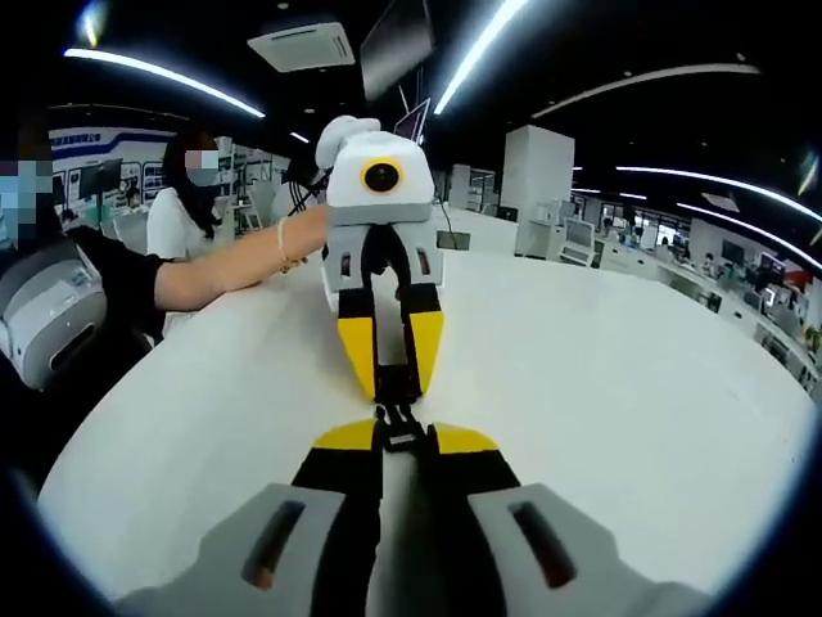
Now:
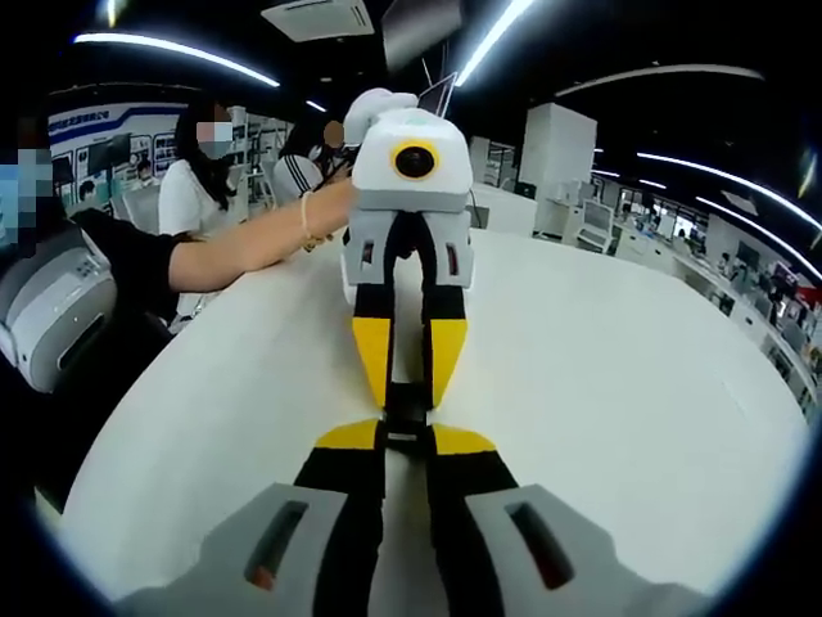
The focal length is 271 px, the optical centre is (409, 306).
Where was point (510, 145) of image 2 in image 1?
[490, 171]
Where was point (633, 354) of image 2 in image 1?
[620, 350]
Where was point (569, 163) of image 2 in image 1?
[549, 184]
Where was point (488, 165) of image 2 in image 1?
[470, 192]
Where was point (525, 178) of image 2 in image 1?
[507, 202]
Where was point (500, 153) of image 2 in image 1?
[481, 179]
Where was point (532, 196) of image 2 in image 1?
[514, 218]
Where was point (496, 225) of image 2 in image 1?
[479, 250]
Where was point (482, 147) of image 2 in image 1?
[463, 174]
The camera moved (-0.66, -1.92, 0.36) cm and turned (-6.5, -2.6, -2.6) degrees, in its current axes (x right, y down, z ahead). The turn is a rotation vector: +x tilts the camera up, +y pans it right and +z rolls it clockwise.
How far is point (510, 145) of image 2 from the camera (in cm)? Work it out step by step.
Match in image 1: (490, 171)
Lens distortion: too large to triangulate
Estimated depth: about 469.1 cm
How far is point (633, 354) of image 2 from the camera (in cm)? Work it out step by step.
Match in image 1: (620, 350)
Lens distortion: too large to triangulate
Estimated depth: about 21.7 cm
